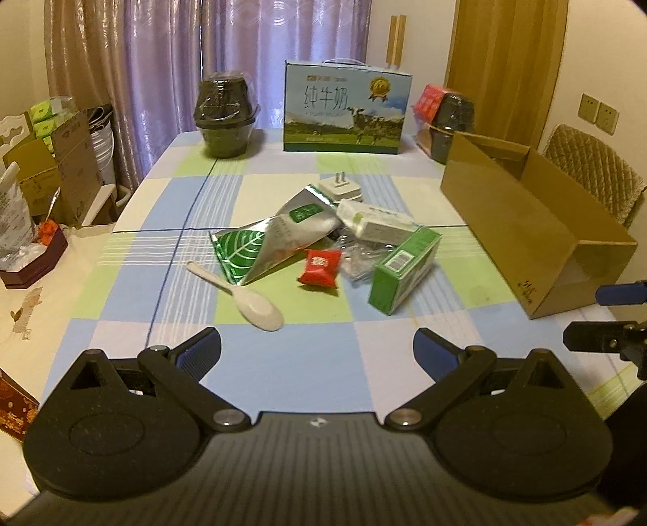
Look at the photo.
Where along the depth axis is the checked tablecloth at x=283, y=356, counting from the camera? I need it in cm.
27.4 centimeters
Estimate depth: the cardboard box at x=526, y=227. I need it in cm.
32.3 centimeters
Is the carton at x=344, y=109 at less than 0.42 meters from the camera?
no
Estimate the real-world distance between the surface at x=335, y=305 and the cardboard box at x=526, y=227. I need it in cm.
26.7 centimeters
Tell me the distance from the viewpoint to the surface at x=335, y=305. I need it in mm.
328 millimeters
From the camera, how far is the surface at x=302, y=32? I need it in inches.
45.8 inches
